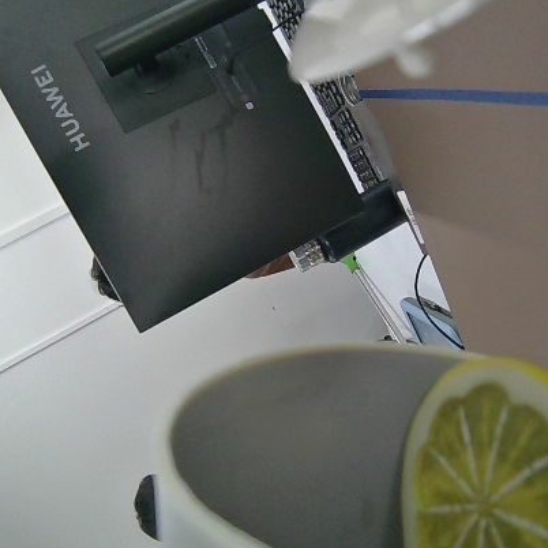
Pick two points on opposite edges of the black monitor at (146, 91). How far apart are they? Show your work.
Actual span ≈ 31.7 cm
Endpoints: (36, 152), (269, 24)
Span in pixels = √((269 − 36)² + (152 − 24)²) = 266 px
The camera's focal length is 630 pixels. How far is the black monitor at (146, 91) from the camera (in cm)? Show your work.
Depth = focal length × actual span ÷ span in pixels = 630 × 31.7 ÷ 266 = 75.1 cm
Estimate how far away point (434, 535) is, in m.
0.132
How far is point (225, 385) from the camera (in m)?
0.131
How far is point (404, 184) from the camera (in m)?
0.728
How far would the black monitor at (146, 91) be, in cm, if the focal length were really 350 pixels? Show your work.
Depth = focal length × actual span ÷ span in pixels = 350 × 31.7 ÷ 266 = 41.7 cm
